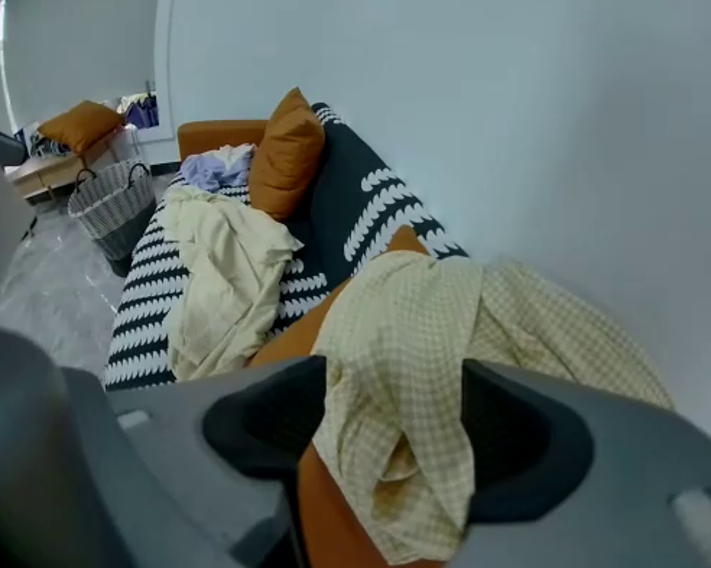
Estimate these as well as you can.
> Is the point at (506, 181) farther from the camera than the shirt at (401, 362), or is it the other way around?
point at (506, 181)
> Is the point at (526, 403) farther from the camera than the point at (351, 401), or is it the other way around?
point at (351, 401)
> Is the point at (314, 158) farther from the camera than the point at (561, 149), or is it the other way around?
point at (314, 158)
> Is the point at (567, 364) farther from the camera than the point at (552, 153), or is it the other way around?
point at (552, 153)
> If I drew a straight line from the shirt at (401, 362) to the point at (552, 153), how long would it be in centimeters?
23.3
